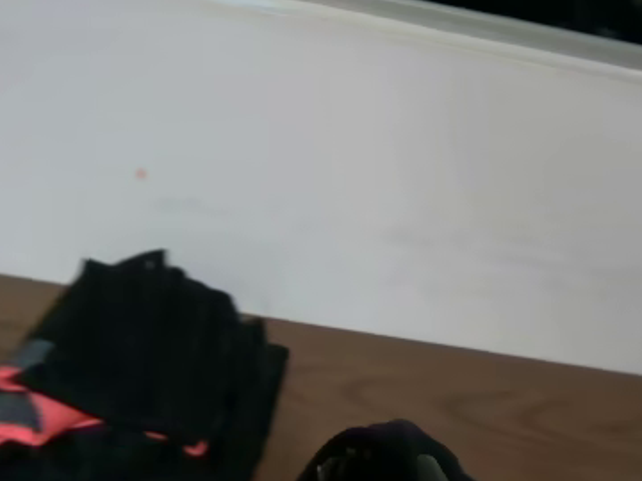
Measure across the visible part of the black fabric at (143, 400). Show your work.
Physical size ≈ 19.9 cm
Endpoints: (45, 357), (261, 451)
Size in the image = sqrt((261 - 45)^2 + (451 - 357)^2) = 236 px
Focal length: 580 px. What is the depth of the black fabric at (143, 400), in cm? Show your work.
Distance = focal length * physical size / size in the image = 580 * 19.9 / 236 = 48.9 cm
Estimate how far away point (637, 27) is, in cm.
57.8
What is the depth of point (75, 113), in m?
0.577
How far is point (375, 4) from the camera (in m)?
0.538
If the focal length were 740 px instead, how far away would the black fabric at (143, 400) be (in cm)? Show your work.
Distance = focal length * physical size / size in the image = 740 * 19.9 / 236 = 62.4 cm
